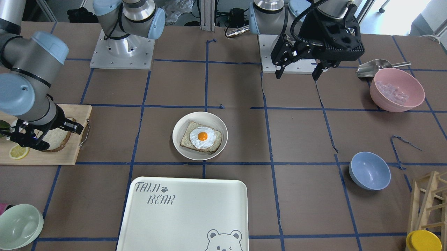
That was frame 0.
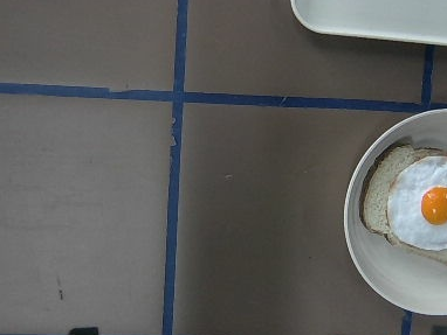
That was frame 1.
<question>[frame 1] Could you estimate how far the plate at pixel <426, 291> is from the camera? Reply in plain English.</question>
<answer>I'd say 54.3cm.</answer>
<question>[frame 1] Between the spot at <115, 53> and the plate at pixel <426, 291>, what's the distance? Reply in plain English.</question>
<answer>approx 38.1cm</answer>
